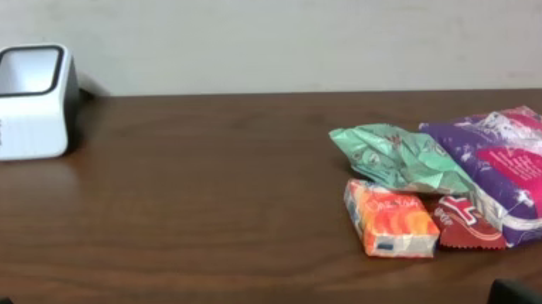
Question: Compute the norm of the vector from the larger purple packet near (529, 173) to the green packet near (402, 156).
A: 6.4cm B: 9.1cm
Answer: B

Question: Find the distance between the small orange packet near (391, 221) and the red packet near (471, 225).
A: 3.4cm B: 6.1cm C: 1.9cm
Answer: B

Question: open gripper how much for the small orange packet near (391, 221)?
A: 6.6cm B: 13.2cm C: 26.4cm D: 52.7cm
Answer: A

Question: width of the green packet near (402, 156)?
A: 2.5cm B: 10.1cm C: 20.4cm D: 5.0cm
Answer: D

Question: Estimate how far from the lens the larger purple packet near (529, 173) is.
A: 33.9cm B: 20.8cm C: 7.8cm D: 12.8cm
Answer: A

